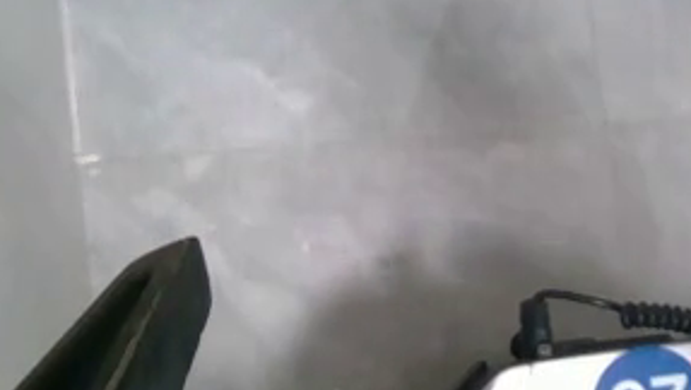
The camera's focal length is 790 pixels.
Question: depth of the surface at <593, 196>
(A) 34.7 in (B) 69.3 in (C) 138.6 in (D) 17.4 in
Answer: (A) 34.7 in

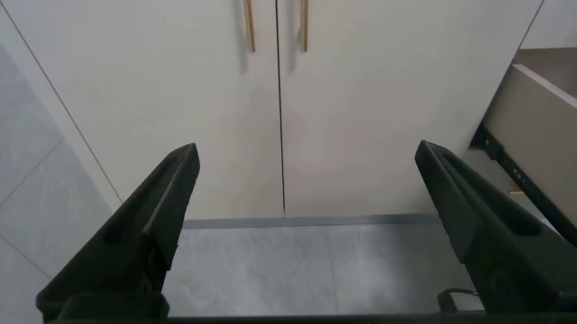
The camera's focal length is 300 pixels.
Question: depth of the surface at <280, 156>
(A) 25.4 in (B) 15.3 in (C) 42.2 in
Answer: (A) 25.4 in

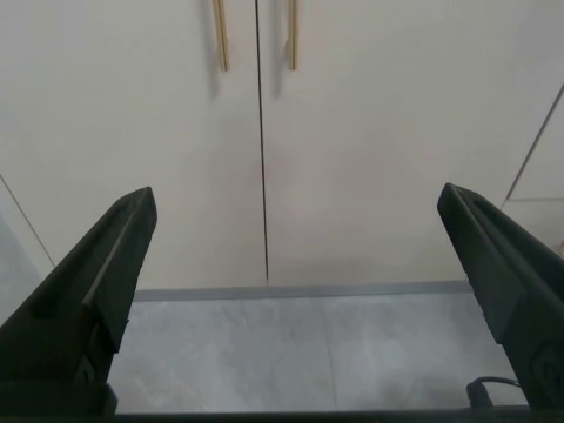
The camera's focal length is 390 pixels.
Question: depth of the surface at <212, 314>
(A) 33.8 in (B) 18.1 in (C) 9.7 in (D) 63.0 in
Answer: (A) 33.8 in

